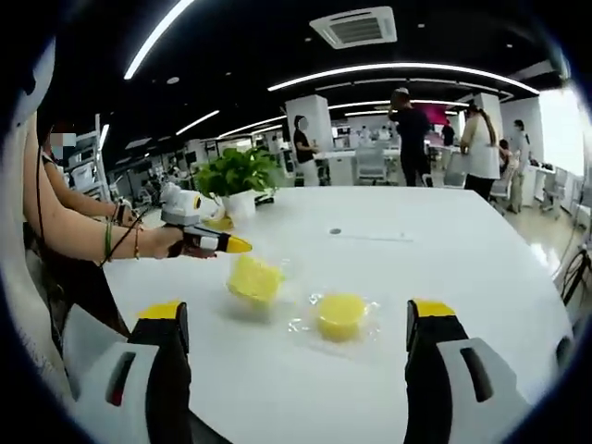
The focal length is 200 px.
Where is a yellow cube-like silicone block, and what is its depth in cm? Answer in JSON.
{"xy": [254, 278], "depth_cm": 34.3}
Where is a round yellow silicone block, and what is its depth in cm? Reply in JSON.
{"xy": [340, 314], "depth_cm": 26.8}
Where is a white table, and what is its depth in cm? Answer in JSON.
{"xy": [462, 259], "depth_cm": 34.5}
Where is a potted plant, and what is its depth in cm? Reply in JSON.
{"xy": [242, 176], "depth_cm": 75.8}
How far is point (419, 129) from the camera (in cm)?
204.6
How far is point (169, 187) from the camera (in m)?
0.287
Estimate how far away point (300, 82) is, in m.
4.249
